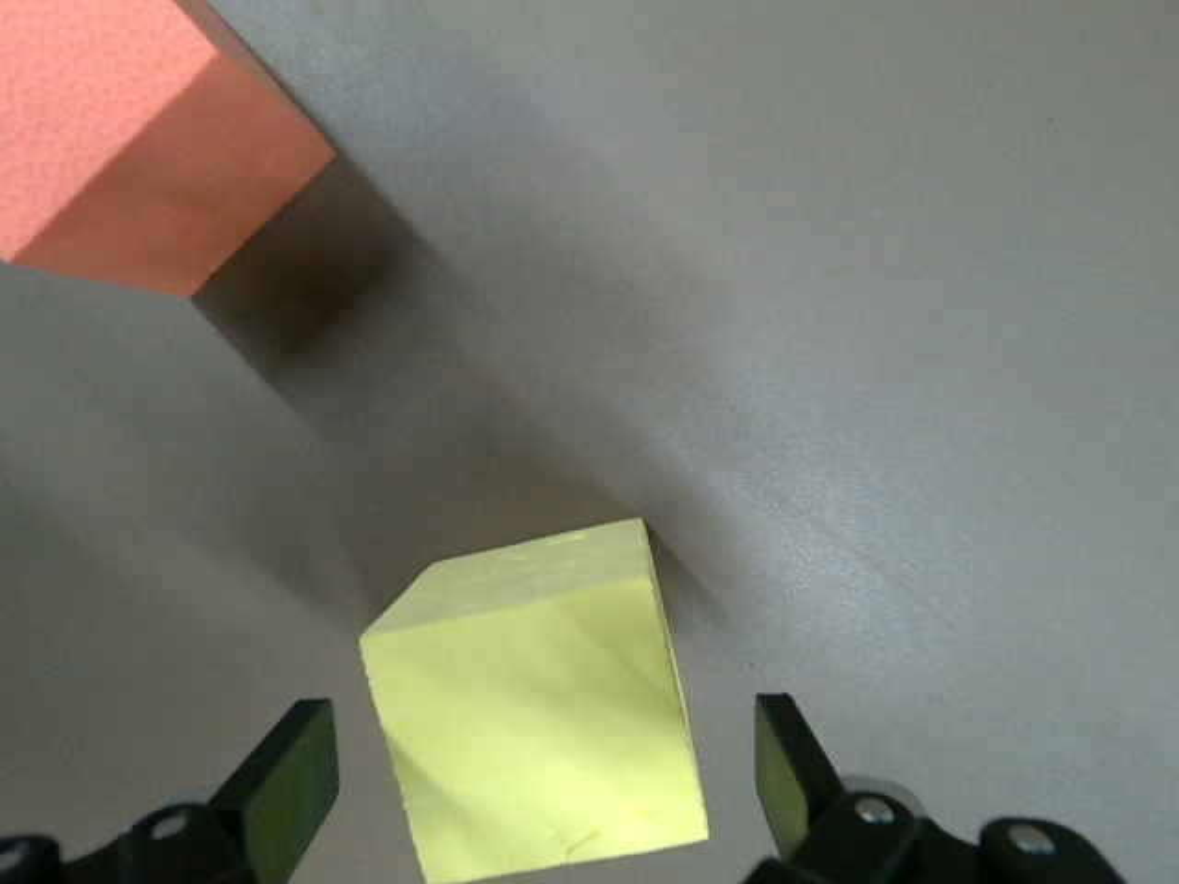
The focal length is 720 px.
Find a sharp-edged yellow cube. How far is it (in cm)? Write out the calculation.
Pixel: (522, 663)
Opposite edges: (387, 741), (676, 677)
Apparent size = sqrt((676 - 387)**2 + (741 - 677)**2) = 296 px
Real size ~ 6.2 cm
Distance = focal length * real size / apparent size = 720 * 6.2 / 296 = 15.1 cm
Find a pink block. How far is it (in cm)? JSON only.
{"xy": [153, 146], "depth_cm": 14.1}
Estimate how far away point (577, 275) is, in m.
0.20
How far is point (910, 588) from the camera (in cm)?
20.4
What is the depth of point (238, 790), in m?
0.11
